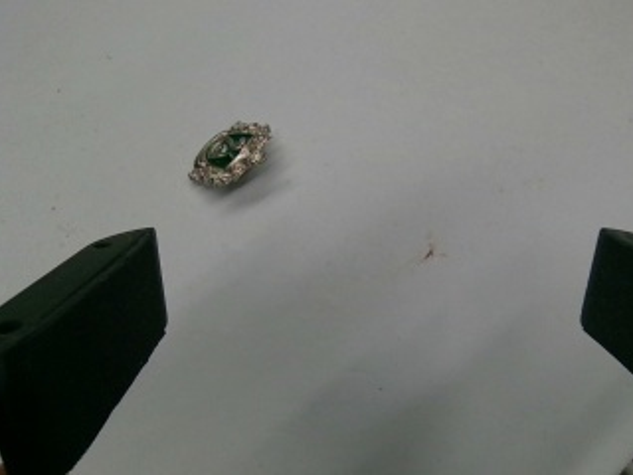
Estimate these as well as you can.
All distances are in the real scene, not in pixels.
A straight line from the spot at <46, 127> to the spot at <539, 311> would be 0.225 m long.
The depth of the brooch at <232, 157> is 0.172 m.
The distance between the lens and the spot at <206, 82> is 0.207 m.
